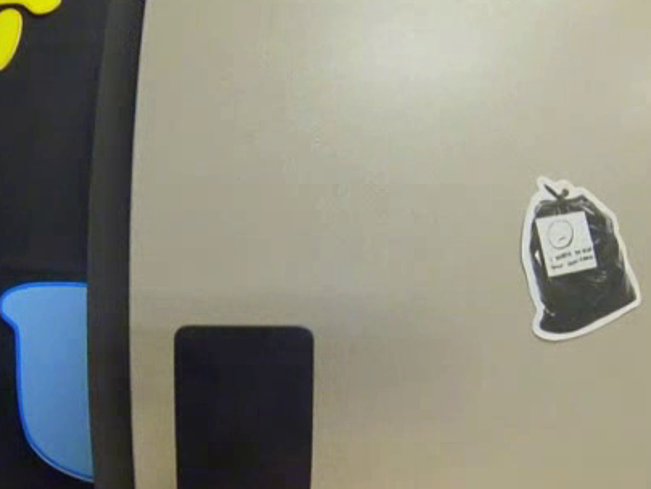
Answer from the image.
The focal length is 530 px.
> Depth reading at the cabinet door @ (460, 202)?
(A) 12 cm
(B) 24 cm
(A) 12 cm
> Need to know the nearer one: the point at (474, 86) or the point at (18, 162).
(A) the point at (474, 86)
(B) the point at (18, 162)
(A) the point at (474, 86)
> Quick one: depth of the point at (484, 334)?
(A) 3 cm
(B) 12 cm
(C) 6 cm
(B) 12 cm
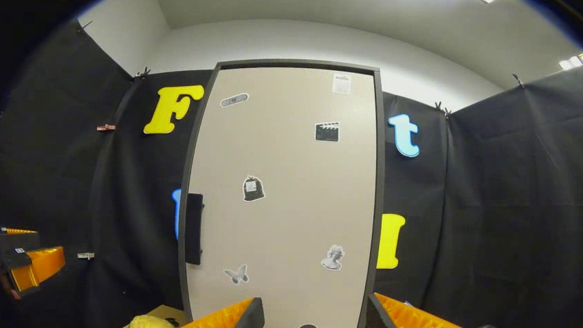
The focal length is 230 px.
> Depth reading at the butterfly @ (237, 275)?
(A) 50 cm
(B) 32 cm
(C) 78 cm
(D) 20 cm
(B) 32 cm
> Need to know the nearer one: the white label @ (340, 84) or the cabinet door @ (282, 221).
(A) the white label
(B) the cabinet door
(B) the cabinet door
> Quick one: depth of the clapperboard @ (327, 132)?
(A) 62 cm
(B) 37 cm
(B) 37 cm
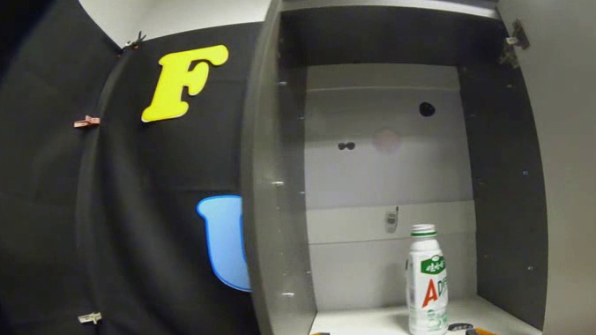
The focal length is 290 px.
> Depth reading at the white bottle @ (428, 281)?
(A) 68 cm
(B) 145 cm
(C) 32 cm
(C) 32 cm
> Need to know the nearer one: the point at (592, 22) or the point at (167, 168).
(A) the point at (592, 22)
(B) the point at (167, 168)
(A) the point at (592, 22)
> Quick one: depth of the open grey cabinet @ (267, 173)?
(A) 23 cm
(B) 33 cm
(B) 33 cm
